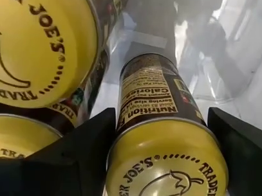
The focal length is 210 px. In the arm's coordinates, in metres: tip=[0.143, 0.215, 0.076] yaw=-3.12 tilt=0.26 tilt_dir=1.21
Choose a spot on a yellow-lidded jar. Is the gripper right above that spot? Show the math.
Yellow-lidded jar: pixel (158, 138)
Going straight down, the gripper lands at: (165, 65)
Error right in the image ≈ -0.003 m
Error up in the image ≈ 0.021 m (as if seen from straight overhead; perspective puts the point's pixel below the landing spot)
Image right, in the arm's axes = (cos(yaw), sin(yaw)) = (cos(-3.12), sin(-3.12)) = (-1.000, -0.022)
Image up, in the arm's axes = (-sin(yaw), cos(yaw)) = (0.022, -1.000)
Move = error right * image right + error up * image up = -0.003 * (-1.000, -0.022) + 0.021 * (0.022, -1.000) = (0.003, -0.021) m
Goal = tip + move = (0.143, 0.215) + (0.003, -0.021) = (0.146, 0.194) m
Distance to move = sqrt(0.003^2 + (-0.021)^2) = 0.021 m
Lined up (within 0.02 m)? 0.021 >= 0.02, so no
